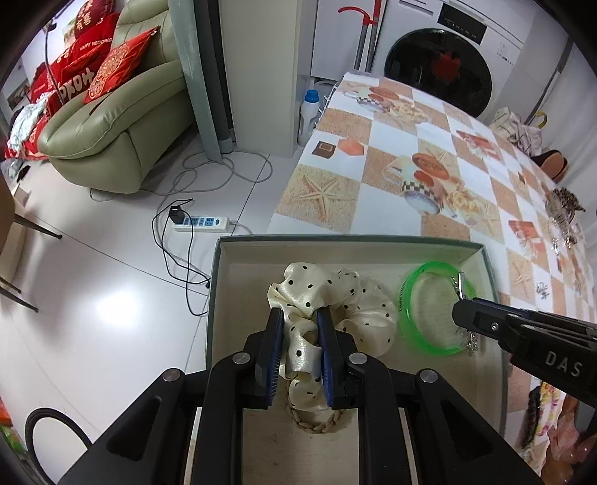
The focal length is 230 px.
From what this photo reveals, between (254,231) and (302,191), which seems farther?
(254,231)

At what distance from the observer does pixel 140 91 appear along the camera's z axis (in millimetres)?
425

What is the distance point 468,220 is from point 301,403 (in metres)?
0.244

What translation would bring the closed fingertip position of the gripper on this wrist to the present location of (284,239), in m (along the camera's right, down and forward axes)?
(-0.010, -0.044, 0.012)

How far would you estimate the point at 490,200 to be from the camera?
22.6 cm

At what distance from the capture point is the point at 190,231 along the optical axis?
800mm

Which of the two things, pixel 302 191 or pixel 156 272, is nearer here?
pixel 302 191

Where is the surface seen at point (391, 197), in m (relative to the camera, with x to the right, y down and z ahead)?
(0.088, -0.056, 0.208)

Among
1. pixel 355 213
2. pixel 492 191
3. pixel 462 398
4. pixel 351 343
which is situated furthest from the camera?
pixel 492 191

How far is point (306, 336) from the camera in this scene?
0.352 ft

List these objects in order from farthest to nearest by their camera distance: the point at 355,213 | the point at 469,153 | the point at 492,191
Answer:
the point at 469,153 > the point at 492,191 > the point at 355,213

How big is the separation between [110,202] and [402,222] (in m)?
1.252

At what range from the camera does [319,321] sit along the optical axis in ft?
0.353

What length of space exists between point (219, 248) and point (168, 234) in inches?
31.83

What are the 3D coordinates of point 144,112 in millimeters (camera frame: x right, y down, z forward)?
(-490, -448, 492)

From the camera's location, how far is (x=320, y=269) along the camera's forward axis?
0.426ft

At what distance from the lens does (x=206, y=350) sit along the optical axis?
0.110 m

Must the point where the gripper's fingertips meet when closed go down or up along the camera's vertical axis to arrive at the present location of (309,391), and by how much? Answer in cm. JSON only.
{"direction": "down", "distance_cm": 3.3}

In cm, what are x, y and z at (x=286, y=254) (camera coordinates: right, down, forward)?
(-1.0, 0.0, 15.3)

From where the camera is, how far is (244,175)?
0.933 m

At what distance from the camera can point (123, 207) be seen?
2.720 feet

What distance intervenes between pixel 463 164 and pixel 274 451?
1.257 feet

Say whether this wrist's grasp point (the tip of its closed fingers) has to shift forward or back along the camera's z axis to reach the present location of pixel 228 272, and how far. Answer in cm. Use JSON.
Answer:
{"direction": "forward", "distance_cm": 2.6}

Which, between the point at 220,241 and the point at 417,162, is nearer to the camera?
the point at 220,241

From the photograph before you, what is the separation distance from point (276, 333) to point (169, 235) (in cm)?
86.2

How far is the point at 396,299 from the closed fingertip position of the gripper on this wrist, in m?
0.077

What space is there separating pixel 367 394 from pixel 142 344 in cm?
84.8
